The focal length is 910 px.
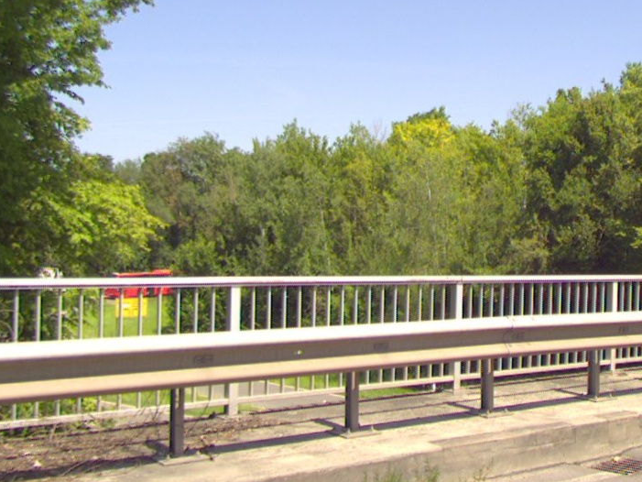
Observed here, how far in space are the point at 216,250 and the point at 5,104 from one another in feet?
189

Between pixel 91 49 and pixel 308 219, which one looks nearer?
pixel 91 49

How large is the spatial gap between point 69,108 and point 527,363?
11261 millimetres

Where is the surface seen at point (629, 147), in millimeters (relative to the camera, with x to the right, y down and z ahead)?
(14051, -4078, 40362)

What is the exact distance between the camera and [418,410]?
43.4m

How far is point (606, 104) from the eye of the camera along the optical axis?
43279 millimetres

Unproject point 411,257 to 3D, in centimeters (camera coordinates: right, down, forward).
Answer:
(504, 86, 5006)

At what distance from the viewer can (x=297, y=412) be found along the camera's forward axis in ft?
132

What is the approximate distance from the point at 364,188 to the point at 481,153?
12072mm

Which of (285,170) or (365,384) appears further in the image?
(285,170)

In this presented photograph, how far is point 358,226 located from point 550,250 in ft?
64.2

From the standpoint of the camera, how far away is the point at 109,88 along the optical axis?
1455 centimetres

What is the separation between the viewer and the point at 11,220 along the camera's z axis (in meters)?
16.6

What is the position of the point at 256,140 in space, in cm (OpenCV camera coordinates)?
(-494, -764, 7264)

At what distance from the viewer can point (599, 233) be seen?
4172 cm

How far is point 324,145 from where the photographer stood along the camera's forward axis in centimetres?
7543

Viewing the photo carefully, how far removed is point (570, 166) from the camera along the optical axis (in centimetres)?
4486

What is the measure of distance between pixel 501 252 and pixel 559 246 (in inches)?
217

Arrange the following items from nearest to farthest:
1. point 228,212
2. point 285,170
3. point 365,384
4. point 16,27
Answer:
point 365,384 → point 16,27 → point 228,212 → point 285,170

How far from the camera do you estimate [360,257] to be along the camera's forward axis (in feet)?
185

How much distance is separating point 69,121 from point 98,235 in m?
2.08

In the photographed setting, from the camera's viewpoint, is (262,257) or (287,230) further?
(262,257)

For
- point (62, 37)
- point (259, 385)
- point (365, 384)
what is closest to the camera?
point (259, 385)
